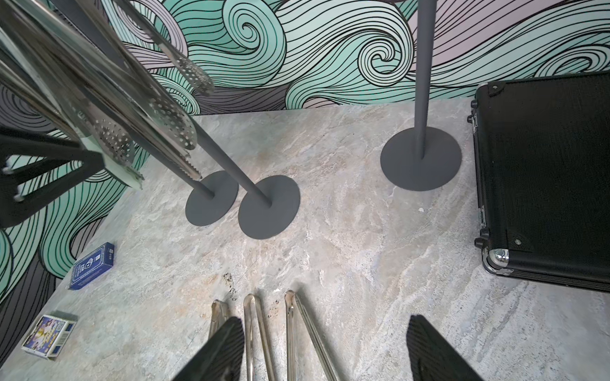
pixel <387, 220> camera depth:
16 in.
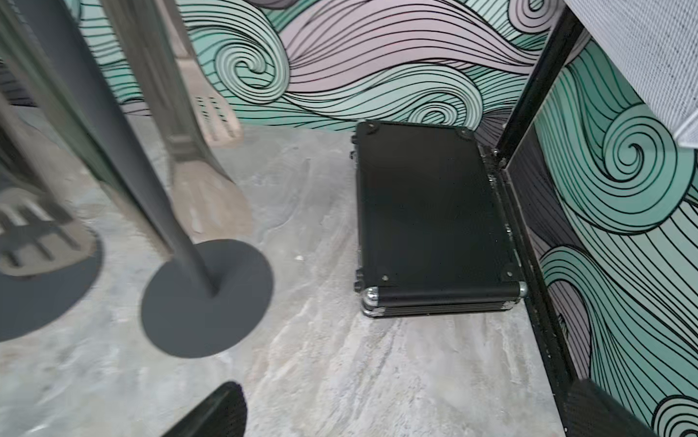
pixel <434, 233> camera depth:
17 in.
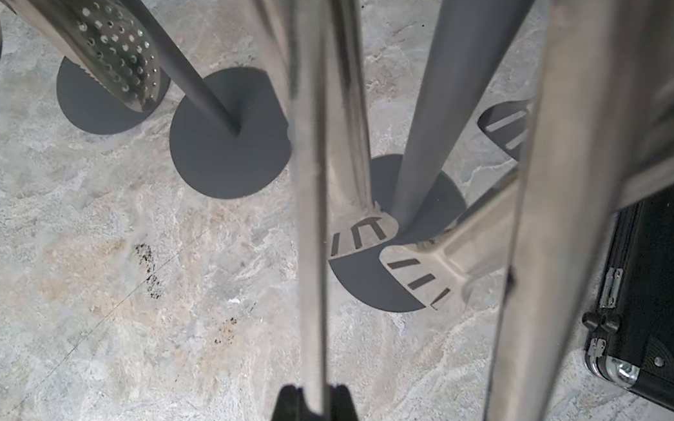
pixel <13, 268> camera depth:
17 in.
